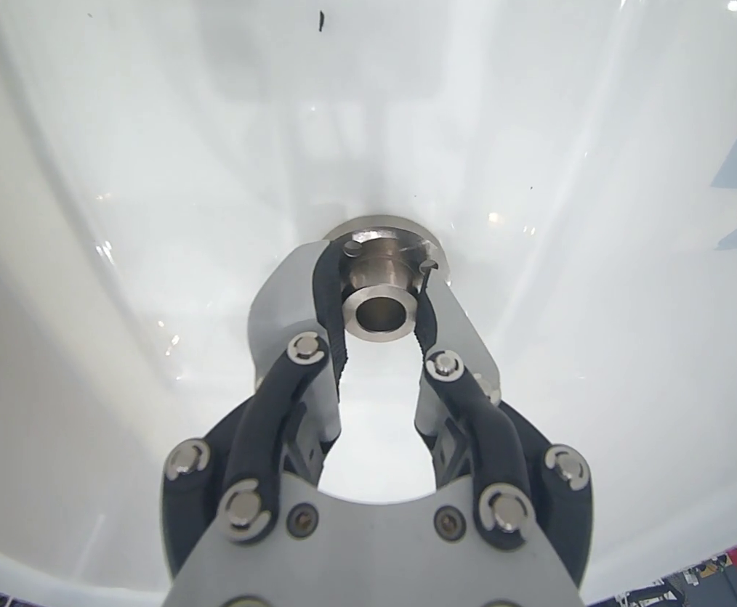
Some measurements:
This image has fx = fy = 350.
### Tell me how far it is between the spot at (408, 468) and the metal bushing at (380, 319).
19.3 cm

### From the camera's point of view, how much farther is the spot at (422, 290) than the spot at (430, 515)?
5.6 cm

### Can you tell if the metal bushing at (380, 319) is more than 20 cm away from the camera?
No

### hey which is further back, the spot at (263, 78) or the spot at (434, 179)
The spot at (434, 179)

